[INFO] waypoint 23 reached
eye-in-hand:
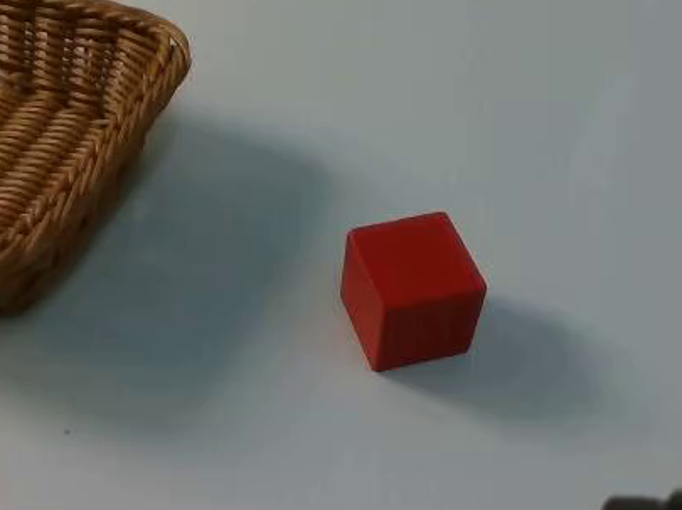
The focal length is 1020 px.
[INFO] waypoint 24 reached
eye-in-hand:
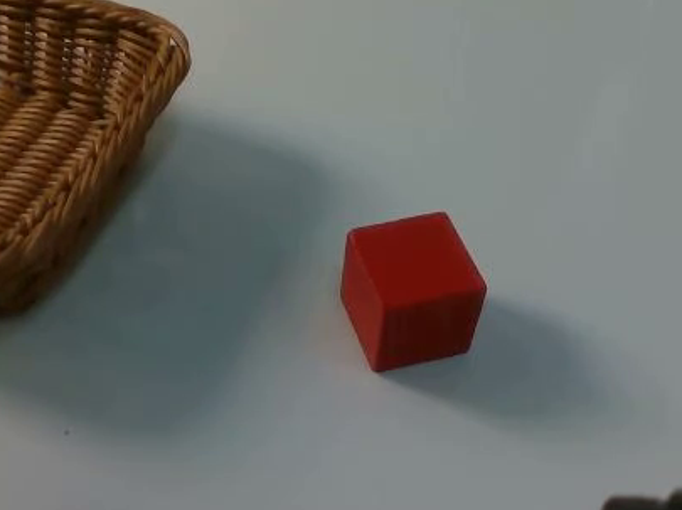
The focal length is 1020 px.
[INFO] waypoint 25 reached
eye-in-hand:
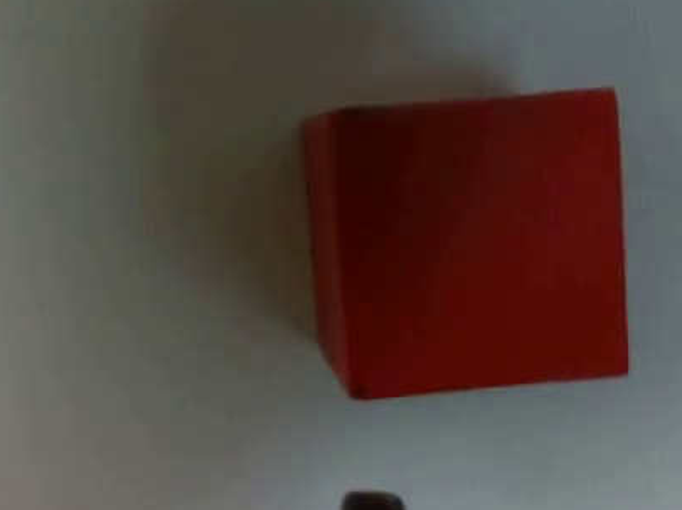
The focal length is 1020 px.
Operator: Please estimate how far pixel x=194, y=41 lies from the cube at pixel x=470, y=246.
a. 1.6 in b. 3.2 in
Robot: b
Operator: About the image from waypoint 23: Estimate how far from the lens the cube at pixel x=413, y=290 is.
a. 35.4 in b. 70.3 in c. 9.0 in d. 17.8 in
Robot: d
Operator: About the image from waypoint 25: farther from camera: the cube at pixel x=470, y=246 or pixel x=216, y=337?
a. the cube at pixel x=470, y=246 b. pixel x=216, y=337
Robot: b
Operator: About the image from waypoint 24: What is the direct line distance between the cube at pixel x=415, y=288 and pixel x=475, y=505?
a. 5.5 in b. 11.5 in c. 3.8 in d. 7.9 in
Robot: c
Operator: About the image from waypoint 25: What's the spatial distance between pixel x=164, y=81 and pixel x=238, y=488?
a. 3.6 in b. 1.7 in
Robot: a
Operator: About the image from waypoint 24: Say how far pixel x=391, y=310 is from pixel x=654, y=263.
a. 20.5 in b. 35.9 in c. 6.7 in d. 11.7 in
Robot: c
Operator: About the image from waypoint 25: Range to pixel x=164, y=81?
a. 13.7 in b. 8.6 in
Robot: b
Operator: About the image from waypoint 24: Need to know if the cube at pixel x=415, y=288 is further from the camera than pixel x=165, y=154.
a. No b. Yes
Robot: a
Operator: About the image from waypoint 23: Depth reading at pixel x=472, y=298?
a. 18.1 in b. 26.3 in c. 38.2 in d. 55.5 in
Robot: a
